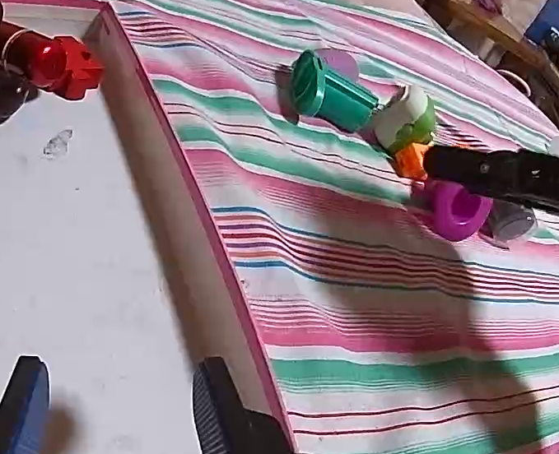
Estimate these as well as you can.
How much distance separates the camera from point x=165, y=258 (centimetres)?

About 21 cm.

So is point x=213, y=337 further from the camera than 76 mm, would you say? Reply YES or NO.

YES.

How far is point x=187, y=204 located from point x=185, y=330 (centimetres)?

About 5 cm.

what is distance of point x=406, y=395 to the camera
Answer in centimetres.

About 23 cm.

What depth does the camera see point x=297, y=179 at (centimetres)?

About 30 cm.

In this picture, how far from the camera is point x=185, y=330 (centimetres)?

About 19 cm.

